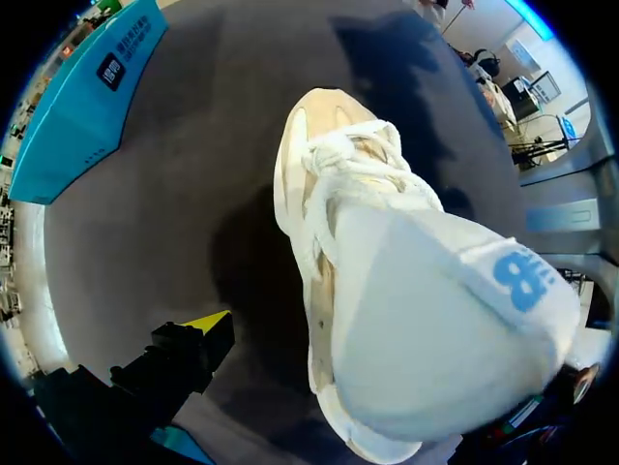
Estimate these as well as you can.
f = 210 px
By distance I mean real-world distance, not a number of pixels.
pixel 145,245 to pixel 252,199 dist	13.0 cm
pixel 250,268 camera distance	17.5 cm
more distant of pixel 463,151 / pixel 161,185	Pixel 463,151
